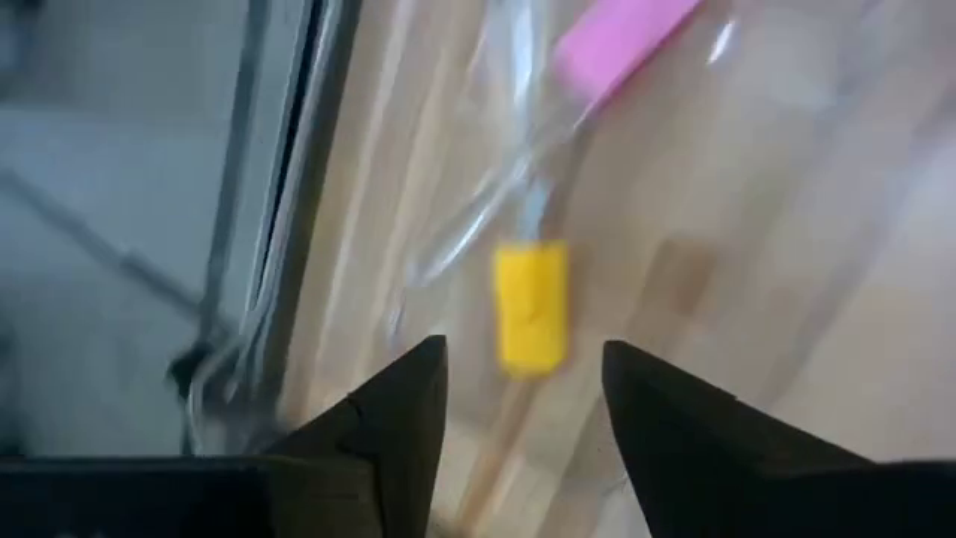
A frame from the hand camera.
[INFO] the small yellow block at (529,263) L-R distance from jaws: 0.4 inches right
